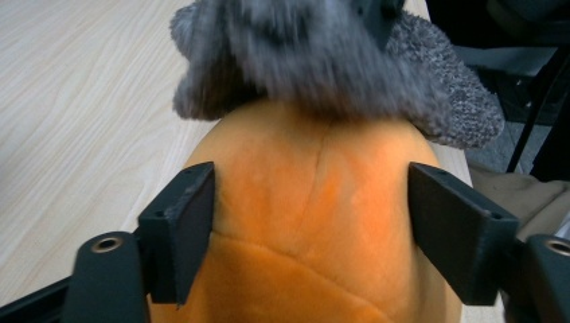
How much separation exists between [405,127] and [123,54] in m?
0.328

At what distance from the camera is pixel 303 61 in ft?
0.276

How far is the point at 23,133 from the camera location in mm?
249

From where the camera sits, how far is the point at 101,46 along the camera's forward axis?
0.333 metres

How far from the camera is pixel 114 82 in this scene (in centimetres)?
28.9

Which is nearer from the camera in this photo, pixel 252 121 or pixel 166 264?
pixel 166 264

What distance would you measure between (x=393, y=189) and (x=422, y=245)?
0.057 feet

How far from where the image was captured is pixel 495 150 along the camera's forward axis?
3.440ft

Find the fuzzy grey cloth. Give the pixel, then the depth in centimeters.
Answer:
(323, 54), 8.3 centimeters

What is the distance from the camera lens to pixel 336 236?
0.251 ft

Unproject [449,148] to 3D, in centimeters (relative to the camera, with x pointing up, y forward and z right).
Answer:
(1.0, 22.2, 12.6)

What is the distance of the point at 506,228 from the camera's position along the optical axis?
0.203 feet

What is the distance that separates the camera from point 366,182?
8.3cm

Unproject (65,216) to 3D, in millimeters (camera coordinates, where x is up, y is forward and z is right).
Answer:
(-37, 198, -151)

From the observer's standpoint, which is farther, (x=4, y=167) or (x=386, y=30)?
(x=4, y=167)

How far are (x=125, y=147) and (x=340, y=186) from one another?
21.2cm

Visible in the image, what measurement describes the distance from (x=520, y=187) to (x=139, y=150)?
1.196ft

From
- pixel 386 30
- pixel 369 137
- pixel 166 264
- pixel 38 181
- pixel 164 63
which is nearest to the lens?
pixel 166 264
